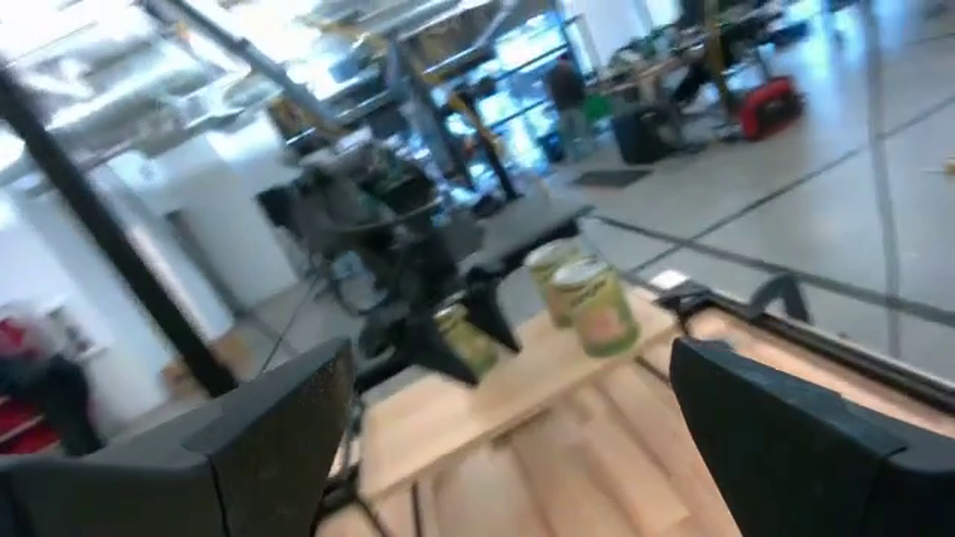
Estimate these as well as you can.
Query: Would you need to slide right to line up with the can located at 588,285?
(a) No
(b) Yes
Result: b
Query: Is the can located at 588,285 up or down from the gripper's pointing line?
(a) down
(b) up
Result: a
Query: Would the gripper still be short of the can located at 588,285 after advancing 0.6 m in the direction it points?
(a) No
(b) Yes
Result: a
